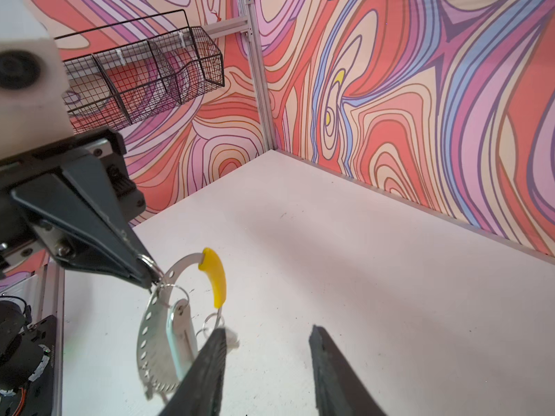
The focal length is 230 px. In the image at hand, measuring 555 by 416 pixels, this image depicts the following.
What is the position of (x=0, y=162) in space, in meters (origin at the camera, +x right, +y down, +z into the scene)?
(-0.155, -0.024, 0.122)

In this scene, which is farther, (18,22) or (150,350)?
(150,350)

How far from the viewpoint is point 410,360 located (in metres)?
0.322

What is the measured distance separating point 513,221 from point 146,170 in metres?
0.854

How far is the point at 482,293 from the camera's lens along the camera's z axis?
14.79 inches

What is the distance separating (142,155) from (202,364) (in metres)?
0.713

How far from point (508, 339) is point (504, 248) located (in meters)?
0.166

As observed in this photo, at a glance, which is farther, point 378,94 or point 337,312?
point 378,94

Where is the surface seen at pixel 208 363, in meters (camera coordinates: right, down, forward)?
(-0.022, 0.046, 0.072)

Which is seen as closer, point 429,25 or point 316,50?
point 429,25

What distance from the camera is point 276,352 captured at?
0.352 metres

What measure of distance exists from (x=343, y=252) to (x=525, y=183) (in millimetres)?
310

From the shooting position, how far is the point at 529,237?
43.6 cm

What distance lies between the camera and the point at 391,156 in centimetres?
56.6

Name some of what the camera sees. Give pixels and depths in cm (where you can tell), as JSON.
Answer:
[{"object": "keys", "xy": [180, 341], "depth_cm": 13.6}, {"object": "keyring", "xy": [146, 341]}, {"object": "thin split ring", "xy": [176, 288]}]

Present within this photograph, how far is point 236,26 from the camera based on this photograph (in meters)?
0.662

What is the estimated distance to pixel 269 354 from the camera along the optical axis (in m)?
0.351

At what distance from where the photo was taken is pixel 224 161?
821mm
